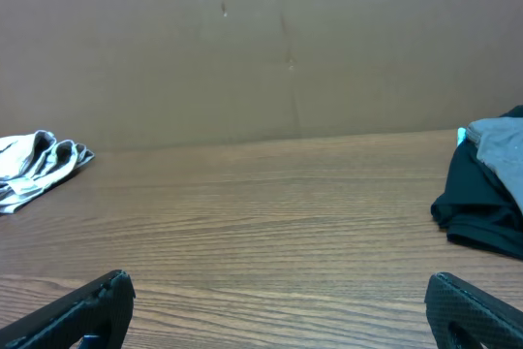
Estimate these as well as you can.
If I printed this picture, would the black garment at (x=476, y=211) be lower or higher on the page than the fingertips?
In the picture, the black garment at (x=476, y=211) appears higher than the fingertips.

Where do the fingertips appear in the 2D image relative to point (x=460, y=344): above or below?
The fingertips appear above point (x=460, y=344) in the 2D image.

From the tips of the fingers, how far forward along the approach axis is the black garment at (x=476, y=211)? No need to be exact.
9 in along the approach axis.

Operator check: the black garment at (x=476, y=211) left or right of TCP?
From what I can see, right.

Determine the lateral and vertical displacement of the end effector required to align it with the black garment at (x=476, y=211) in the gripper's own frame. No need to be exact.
The gripper should go 8 in to the right and 4 in down.

